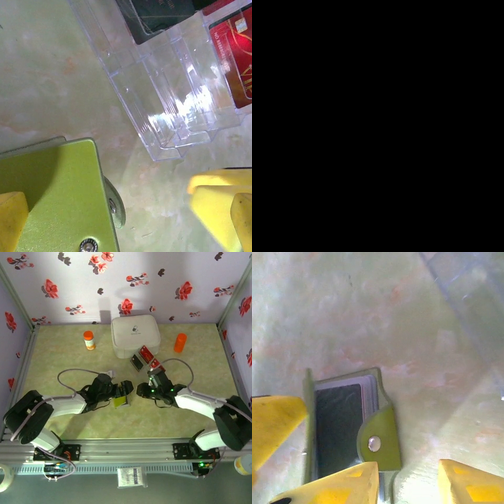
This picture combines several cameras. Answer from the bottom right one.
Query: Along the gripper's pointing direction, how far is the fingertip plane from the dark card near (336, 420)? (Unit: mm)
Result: 95
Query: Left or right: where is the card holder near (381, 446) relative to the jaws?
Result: left
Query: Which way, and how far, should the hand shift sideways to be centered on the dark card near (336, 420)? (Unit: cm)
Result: 5.9 left
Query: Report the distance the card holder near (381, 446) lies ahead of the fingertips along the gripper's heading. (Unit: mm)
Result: 50
